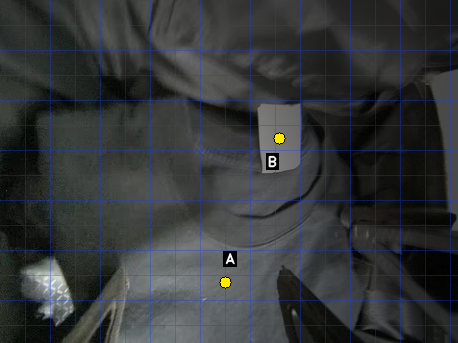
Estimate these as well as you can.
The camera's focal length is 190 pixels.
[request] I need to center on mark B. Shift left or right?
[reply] right
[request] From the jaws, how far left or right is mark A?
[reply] 1.7 cm to the right
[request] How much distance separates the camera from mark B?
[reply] 14.5 cm
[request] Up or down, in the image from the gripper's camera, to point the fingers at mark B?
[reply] up
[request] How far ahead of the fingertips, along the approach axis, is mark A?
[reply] 2.5 cm
